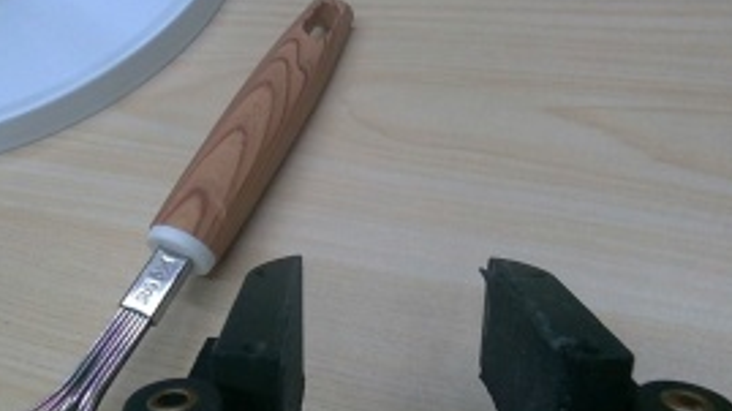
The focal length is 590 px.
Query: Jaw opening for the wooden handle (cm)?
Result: 2.2
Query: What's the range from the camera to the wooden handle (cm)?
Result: 16.9
